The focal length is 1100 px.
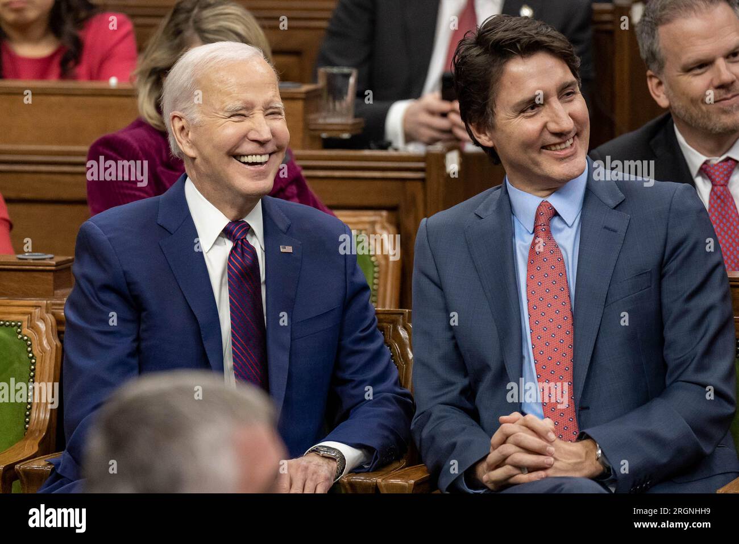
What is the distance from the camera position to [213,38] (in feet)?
10.5

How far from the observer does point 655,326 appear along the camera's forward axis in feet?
7.64

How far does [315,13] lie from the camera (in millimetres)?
5207

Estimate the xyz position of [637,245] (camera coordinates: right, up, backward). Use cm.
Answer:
(57, 6, -234)

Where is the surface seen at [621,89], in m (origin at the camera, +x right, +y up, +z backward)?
(1.02, 0.74, -4.42)

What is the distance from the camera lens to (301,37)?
522 cm

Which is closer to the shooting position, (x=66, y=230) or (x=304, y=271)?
(x=304, y=271)

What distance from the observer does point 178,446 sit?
3.57 feet

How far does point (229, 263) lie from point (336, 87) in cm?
188

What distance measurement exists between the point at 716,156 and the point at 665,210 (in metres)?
0.88

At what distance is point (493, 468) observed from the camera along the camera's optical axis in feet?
7.27

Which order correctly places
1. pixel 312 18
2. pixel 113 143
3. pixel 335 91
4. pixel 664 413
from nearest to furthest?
pixel 664 413 < pixel 113 143 < pixel 335 91 < pixel 312 18

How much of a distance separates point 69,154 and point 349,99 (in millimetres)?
1083

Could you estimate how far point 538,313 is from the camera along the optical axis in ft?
7.73

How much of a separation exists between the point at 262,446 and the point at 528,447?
43.7 inches

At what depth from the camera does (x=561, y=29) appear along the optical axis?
4.37 m

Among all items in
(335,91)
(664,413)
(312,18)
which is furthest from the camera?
(312,18)

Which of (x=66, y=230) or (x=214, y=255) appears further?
(x=66, y=230)

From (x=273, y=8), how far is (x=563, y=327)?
10.8 ft

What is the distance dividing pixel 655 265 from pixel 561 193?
26 cm

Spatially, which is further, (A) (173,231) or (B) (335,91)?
(B) (335,91)

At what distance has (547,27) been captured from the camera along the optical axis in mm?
2455

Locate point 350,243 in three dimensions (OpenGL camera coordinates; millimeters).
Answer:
(-45, 69, -2619)
